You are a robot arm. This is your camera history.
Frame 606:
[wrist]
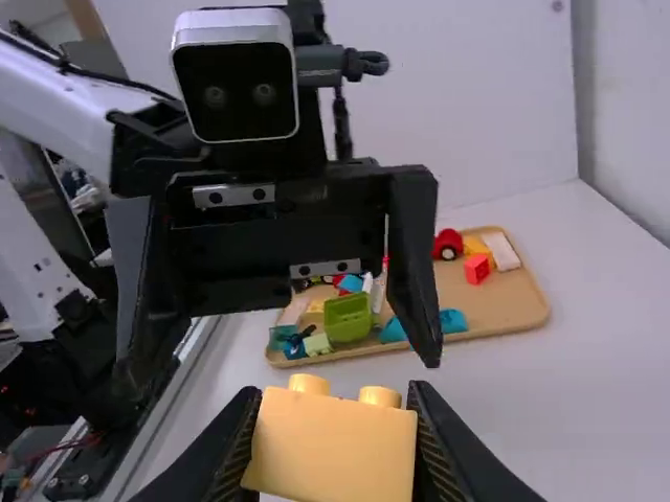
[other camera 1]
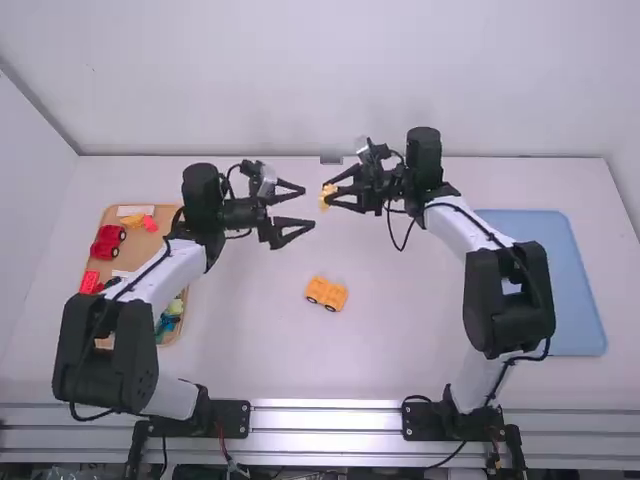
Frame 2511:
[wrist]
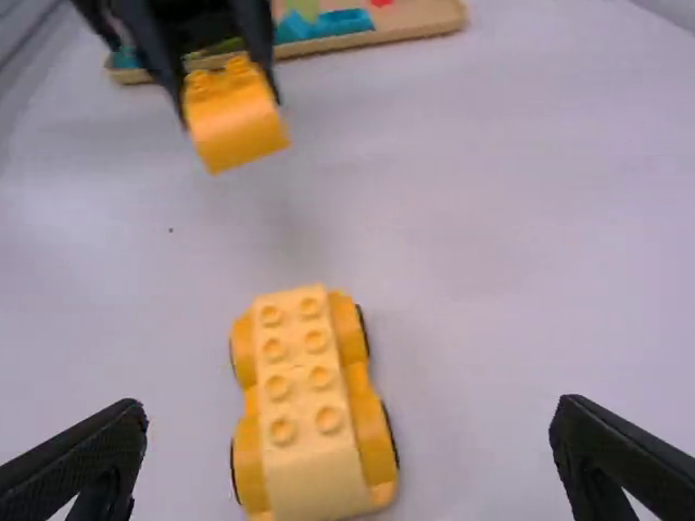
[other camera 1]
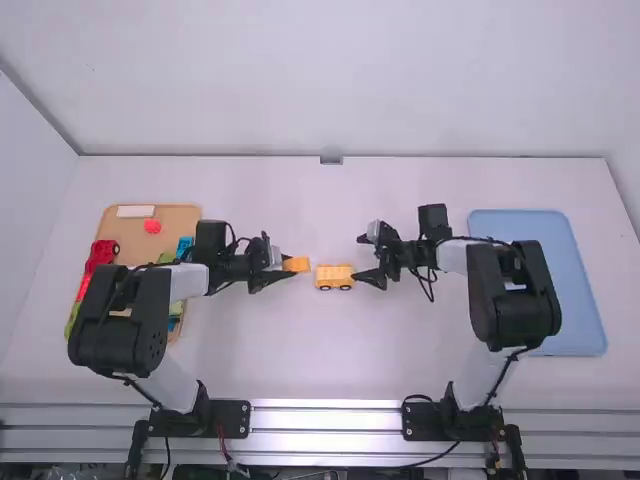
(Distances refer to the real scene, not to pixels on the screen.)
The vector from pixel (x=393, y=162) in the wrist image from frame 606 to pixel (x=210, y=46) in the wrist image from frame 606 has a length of 70.2 centimetres.
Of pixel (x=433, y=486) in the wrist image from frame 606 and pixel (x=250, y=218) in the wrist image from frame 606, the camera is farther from pixel (x=250, y=218) in the wrist image from frame 606.
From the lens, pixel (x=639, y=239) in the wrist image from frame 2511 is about 23.6 centimetres away.
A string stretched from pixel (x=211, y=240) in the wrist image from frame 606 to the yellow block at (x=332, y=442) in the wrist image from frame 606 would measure 13.8 centimetres.
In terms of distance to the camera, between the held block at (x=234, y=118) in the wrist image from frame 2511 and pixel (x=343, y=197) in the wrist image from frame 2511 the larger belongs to pixel (x=343, y=197) in the wrist image from frame 2511.
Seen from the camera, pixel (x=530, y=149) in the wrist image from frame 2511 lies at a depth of 29.8 centimetres.
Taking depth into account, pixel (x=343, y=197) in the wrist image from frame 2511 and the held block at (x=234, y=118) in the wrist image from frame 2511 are 13.6 centimetres apart.
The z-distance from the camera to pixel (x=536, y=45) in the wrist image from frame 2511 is 40.3 centimetres.
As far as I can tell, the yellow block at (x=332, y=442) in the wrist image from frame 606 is 7.9 centimetres from the camera.
